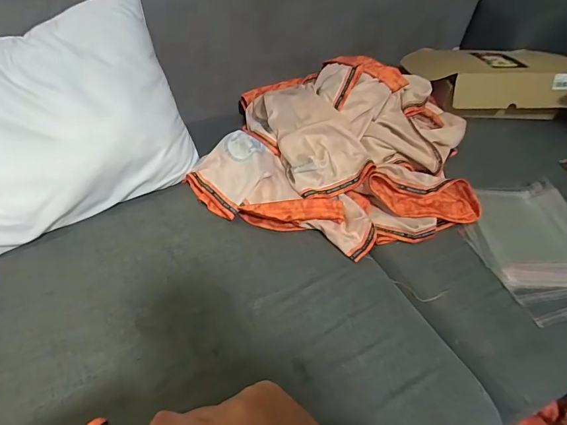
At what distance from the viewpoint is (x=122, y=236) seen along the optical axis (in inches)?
21.15

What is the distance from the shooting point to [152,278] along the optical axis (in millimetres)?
499

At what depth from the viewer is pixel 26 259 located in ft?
1.65

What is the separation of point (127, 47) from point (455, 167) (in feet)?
2.79

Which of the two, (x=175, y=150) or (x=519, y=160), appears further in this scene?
(x=519, y=160)

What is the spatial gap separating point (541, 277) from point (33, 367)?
0.67m

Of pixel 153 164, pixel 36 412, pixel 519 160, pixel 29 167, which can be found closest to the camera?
pixel 36 412

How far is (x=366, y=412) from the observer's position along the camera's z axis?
0.41 metres

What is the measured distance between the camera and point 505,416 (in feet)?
1.47

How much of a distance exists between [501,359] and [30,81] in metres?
0.71

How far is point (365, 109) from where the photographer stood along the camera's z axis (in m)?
0.67

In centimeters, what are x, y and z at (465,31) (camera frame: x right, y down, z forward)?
(51.5, -51.4, 108.4)

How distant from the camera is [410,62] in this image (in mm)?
1013

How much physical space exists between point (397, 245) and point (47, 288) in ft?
1.64

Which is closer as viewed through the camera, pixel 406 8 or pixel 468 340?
pixel 468 340

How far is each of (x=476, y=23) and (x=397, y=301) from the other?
888mm

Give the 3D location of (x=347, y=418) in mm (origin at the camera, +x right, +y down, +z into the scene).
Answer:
(69, 223, 408)

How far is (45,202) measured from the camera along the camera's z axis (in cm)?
50.9

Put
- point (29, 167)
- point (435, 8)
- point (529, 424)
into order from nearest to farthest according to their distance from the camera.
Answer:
1. point (29, 167)
2. point (529, 424)
3. point (435, 8)

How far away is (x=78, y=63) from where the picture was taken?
20.50 inches

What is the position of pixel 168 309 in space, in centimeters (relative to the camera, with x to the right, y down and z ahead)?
(-14.7, 12.4, 47.2)

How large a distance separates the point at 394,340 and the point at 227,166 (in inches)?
14.59

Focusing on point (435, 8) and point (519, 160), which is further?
point (435, 8)
